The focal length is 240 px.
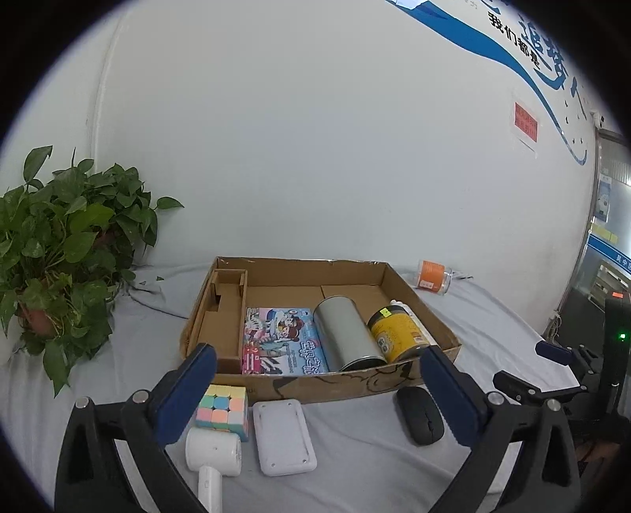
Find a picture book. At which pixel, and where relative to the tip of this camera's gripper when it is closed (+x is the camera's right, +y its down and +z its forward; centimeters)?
(282, 341), offset (-5.5, 8.6, 25.5)

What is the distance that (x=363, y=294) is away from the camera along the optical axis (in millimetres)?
632

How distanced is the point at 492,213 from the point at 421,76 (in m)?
0.639

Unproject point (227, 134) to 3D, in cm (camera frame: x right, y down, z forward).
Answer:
(-23.8, -36.0, 54.6)

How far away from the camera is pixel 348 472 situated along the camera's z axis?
0.737ft

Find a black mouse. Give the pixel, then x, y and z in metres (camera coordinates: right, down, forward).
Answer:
[420,414], at (0.160, 0.223, 0.296)

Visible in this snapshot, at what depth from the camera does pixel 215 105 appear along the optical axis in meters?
0.500

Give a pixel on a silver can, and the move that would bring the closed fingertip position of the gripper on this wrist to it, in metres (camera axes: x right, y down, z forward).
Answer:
[349,334], offset (0.053, 0.067, 0.238)

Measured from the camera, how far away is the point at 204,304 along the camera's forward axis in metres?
0.411

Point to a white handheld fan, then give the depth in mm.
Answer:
[213,454], 185 mm

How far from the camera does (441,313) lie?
0.599 meters

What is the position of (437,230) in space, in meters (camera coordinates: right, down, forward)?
(0.446, -0.141, 0.803)

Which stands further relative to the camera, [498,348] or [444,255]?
[444,255]

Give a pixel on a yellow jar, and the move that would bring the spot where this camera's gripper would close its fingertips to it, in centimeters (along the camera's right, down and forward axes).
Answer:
(396, 334), offset (13.5, 7.3, 24.6)

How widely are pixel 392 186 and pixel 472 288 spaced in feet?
1.564

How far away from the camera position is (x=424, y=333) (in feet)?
1.304

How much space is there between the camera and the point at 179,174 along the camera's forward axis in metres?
0.559

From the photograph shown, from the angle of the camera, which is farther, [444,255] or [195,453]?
[444,255]

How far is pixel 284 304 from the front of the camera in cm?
55.8

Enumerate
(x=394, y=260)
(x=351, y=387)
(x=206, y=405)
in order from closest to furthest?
(x=206, y=405)
(x=351, y=387)
(x=394, y=260)

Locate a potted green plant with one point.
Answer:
(63, 245)

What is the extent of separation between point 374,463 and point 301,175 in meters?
0.665

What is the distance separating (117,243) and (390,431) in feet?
2.409
